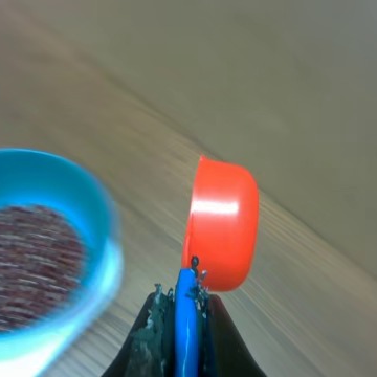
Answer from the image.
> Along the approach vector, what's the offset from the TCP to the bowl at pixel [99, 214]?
8.1 inches
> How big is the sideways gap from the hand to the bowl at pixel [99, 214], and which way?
left: 3.6 inches
